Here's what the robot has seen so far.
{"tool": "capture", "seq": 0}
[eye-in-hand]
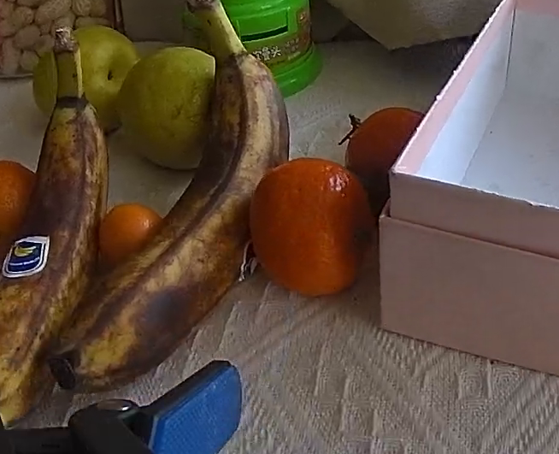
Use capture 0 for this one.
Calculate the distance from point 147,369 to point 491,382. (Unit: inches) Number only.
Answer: 4.4
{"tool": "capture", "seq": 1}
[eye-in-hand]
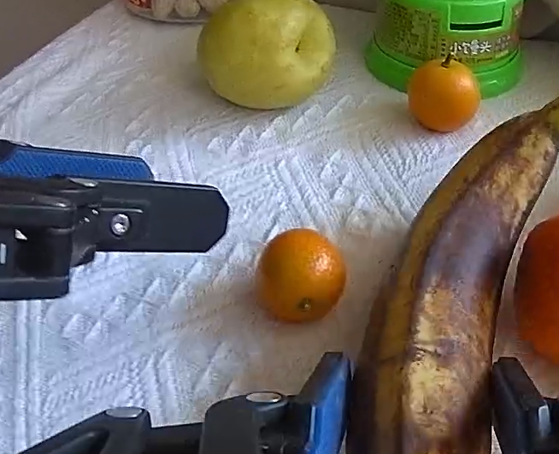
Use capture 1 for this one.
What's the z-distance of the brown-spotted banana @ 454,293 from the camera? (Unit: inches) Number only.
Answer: 5.4
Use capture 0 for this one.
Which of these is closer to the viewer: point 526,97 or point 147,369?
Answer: point 147,369
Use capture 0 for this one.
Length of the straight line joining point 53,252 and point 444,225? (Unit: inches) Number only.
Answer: 5.5
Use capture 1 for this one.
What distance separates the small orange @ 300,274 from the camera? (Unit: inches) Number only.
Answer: 7.9
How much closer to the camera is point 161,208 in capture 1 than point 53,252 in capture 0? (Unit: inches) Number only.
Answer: 2.5
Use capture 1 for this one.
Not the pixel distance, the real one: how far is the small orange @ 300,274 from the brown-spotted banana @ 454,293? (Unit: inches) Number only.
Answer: 2.8
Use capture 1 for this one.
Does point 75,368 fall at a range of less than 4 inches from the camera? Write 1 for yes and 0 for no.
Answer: 0
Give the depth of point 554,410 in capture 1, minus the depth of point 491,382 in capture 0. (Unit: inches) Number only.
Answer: -4.2
